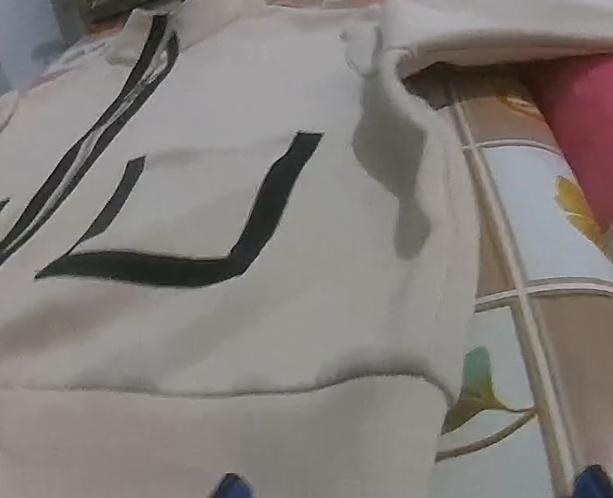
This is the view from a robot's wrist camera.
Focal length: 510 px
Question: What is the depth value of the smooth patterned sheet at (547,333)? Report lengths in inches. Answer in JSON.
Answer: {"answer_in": 6}

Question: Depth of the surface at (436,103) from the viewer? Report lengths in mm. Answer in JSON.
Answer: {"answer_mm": 278}

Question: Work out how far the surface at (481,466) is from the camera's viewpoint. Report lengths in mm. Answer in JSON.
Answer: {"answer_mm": 120}

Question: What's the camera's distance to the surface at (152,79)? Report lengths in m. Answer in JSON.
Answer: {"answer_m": 0.44}

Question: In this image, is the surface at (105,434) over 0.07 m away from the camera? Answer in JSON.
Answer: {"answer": true}

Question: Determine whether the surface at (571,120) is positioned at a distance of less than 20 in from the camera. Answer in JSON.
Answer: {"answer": true}

